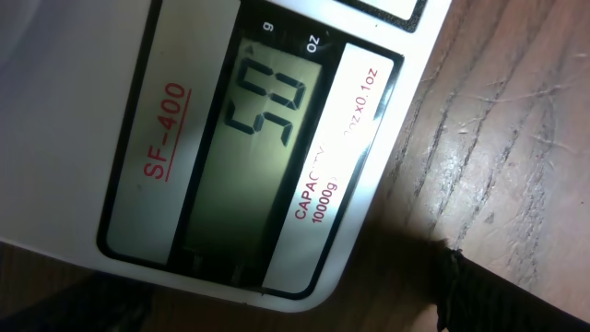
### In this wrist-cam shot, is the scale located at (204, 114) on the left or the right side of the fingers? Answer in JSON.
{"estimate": "left"}

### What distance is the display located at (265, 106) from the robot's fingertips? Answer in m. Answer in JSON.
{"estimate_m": 0.054}

